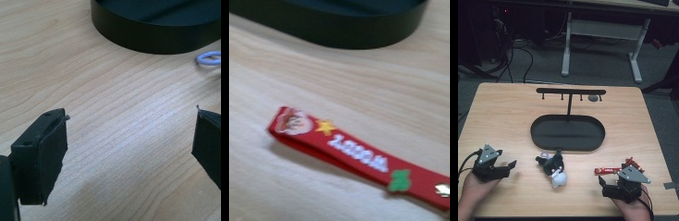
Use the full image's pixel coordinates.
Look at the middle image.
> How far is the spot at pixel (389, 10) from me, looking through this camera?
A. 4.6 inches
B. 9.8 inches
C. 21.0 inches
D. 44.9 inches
B
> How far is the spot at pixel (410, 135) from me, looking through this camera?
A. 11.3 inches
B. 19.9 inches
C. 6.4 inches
C
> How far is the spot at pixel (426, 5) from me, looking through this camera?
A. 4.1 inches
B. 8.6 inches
B
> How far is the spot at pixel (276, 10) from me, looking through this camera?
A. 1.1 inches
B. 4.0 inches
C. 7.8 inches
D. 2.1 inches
C
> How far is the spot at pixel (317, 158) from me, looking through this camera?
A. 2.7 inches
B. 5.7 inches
B
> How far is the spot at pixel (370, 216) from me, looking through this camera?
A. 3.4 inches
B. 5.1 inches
B
